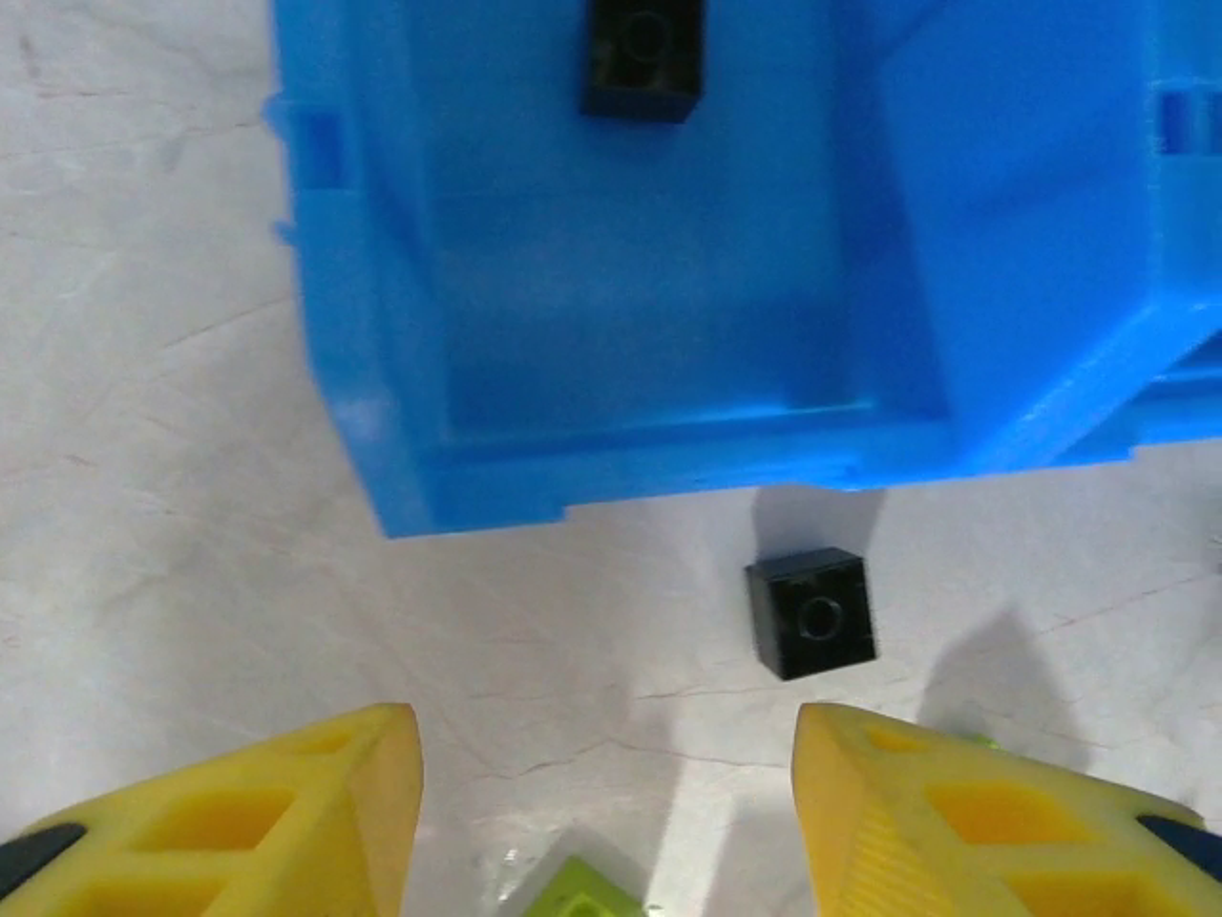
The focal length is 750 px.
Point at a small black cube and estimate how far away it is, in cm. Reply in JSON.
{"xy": [808, 597], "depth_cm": 22.0}
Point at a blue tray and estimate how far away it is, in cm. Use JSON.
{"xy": [919, 253], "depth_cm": 19.3}
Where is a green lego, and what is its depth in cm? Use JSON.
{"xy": [583, 887], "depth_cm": 22.5}
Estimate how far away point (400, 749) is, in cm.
8.5
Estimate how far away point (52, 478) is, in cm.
20.6
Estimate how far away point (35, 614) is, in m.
0.208
